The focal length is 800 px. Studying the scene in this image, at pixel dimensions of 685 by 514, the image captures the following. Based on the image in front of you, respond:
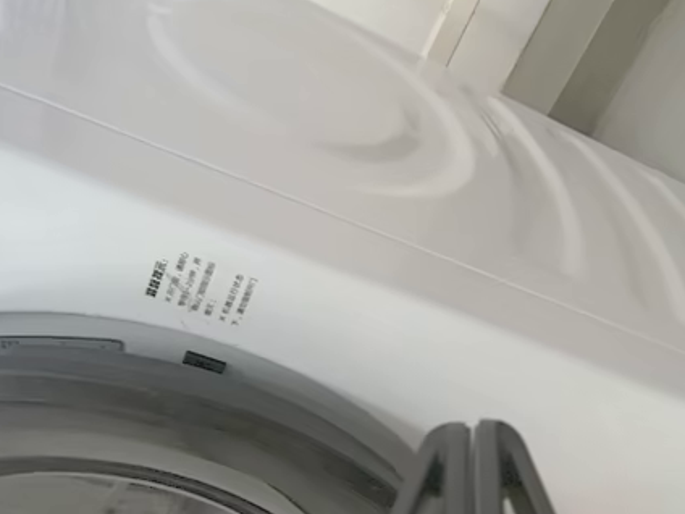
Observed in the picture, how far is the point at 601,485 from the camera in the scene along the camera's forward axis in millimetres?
412

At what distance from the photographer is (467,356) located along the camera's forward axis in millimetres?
380

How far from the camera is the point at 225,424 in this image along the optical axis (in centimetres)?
36.2

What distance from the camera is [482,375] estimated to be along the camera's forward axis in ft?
1.26
